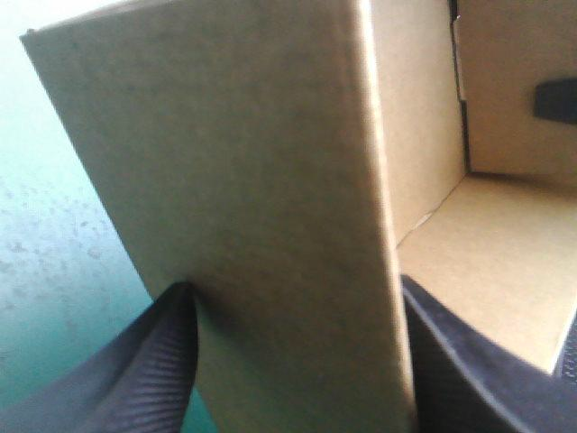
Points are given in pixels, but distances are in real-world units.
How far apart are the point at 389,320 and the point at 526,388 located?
22mm

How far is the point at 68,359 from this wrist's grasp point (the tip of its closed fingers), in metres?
0.246

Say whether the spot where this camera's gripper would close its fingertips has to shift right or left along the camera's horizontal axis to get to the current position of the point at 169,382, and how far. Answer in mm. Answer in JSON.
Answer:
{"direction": "left", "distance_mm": 26}

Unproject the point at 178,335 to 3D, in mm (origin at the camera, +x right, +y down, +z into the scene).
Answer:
(-24, 31, 99)

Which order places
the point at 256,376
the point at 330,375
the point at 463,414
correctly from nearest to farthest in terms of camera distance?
the point at 463,414 < the point at 330,375 < the point at 256,376

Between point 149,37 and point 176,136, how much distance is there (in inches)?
0.74

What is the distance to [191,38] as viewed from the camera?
0.072m

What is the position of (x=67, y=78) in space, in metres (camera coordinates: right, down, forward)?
(-0.050, -0.027, 0.104)

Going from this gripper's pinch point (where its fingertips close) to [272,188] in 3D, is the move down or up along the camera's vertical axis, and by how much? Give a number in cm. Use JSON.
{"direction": "up", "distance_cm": 3.2}

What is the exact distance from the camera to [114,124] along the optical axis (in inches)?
3.99

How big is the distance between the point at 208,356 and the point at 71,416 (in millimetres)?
78

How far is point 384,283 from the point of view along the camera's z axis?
0.073 meters

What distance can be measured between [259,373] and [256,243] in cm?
4.9

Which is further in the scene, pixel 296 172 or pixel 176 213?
pixel 176 213

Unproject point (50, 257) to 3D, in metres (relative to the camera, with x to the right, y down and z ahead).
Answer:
(-0.170, 0.046, 0.326)

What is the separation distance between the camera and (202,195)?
9.3cm

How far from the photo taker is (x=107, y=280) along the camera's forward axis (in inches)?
13.50

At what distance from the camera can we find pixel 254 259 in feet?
0.304

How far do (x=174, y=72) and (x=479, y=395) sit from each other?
2.79 inches

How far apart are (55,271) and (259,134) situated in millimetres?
304

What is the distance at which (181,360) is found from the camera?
10.2cm

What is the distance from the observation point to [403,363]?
83 millimetres

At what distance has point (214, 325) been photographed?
12.3cm

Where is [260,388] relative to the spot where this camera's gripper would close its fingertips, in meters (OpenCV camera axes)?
(-0.009, 0.023, 0.006)

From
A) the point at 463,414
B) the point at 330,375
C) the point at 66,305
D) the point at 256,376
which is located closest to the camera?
the point at 463,414

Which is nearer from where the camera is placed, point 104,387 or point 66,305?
point 104,387

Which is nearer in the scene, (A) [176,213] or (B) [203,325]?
(A) [176,213]
